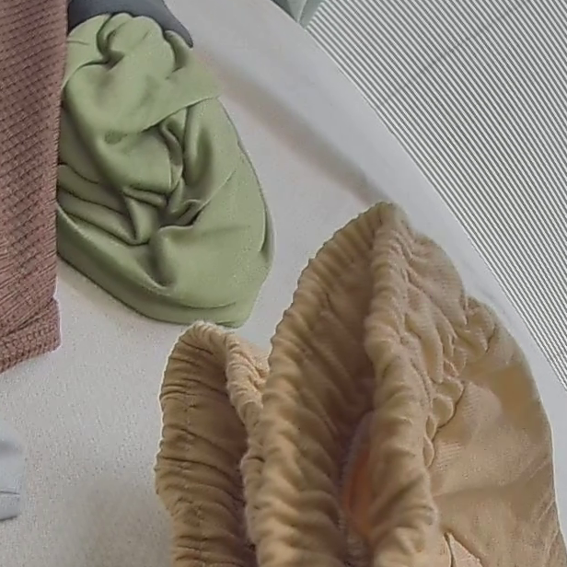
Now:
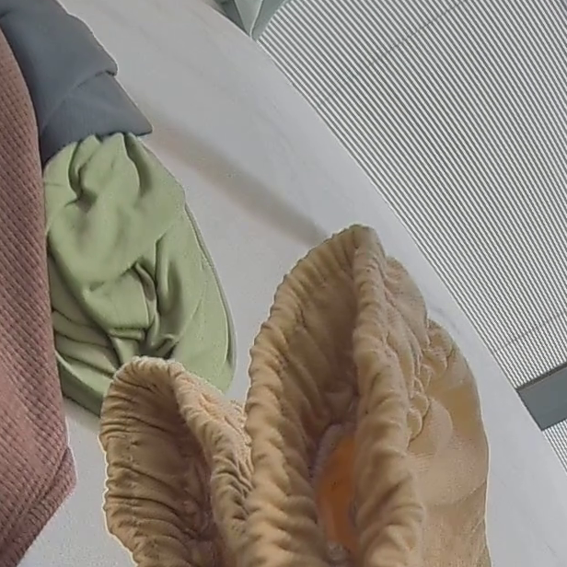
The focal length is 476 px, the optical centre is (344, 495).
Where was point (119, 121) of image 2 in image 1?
[156, 12]
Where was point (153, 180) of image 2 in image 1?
[188, 61]
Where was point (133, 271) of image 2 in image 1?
[157, 131]
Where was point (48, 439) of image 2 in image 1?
[27, 277]
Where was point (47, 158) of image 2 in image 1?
[75, 22]
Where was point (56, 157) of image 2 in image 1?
[85, 23]
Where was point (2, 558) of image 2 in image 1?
out of view
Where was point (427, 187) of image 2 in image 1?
[476, 177]
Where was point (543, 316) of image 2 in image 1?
out of view
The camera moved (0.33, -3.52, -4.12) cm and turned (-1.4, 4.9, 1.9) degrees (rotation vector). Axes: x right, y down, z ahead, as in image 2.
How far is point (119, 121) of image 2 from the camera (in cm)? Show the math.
Same point in image 1: (156, 12)
Lens distortion: too large to triangulate
Depth ≈ 16.6 cm
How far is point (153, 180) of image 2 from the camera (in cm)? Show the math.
Same point in image 1: (188, 61)
Lens distortion: too large to triangulate
Depth ≈ 17.0 cm
